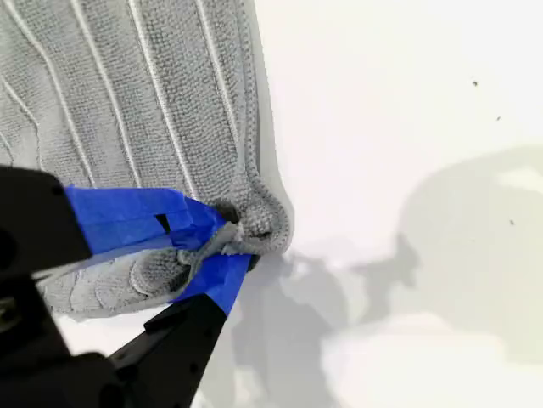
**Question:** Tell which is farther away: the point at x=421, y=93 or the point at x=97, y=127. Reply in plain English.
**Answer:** It's the point at x=97, y=127.

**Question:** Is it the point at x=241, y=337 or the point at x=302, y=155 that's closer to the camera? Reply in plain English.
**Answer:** The point at x=302, y=155, it seems.

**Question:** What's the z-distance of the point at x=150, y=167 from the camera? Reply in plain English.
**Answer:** That's 15.7 centimeters.

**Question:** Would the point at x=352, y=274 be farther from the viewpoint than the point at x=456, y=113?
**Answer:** Yes.

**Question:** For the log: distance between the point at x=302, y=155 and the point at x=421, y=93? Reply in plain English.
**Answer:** Looks like 4.0 centimeters.

